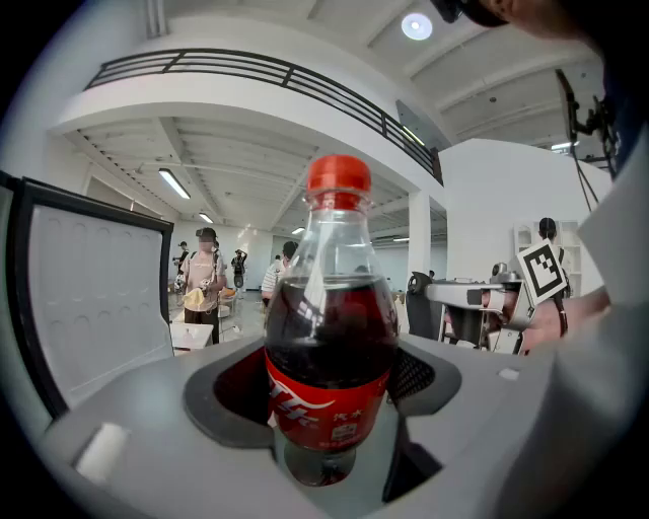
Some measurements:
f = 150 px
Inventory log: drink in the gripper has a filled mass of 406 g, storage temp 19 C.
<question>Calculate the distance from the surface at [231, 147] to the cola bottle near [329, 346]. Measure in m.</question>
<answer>2.52 m</answer>
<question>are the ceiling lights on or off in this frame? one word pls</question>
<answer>On</answer>
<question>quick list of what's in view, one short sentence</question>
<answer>There's a bottle of dark soda, gripper parts, a black-and-white square marker, a few people, a white table and a railed balcony.</answer>
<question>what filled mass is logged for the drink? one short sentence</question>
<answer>The logged filled mass is 406 g.</answer>
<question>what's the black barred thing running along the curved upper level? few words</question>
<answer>a balcony railing</answer>
